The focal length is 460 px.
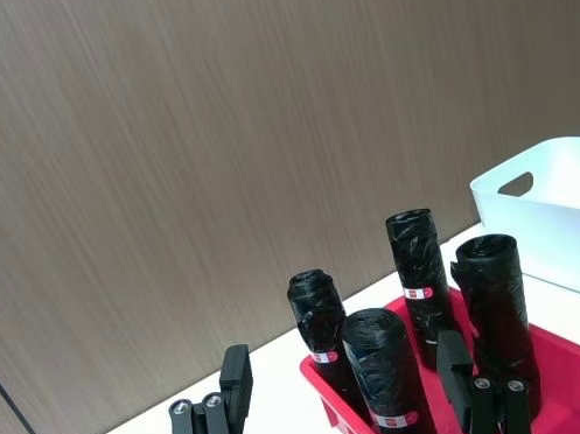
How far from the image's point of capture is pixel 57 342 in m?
0.518

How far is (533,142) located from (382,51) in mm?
330

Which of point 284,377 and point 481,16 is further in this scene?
point 481,16

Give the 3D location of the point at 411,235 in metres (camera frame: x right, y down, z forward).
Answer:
(0.114, 0.017, 0.425)

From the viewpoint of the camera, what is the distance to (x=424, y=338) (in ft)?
1.486

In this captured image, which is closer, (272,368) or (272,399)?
(272,399)

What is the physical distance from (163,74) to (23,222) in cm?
20.8

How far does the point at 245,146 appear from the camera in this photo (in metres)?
0.552

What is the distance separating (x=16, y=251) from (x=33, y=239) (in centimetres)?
1.8

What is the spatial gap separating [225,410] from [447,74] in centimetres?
60.0

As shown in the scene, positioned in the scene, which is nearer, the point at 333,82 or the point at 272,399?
the point at 272,399

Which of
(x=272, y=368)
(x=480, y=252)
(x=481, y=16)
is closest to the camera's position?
(x=480, y=252)

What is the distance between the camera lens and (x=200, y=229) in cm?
55.3

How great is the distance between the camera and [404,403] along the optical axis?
30.8 cm

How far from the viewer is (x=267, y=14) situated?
52.8cm

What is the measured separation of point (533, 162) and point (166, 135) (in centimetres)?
49.6

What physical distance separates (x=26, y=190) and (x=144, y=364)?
236 mm

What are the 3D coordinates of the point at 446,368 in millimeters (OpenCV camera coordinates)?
(59, 57, 169)

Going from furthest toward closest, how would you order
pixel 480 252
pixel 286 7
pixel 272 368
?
pixel 272 368 → pixel 286 7 → pixel 480 252

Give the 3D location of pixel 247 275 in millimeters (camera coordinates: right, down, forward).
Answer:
(-52, 74, 588)

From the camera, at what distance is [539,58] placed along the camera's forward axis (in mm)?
696

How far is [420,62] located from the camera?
61.7cm

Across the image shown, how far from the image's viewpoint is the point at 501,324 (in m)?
0.349
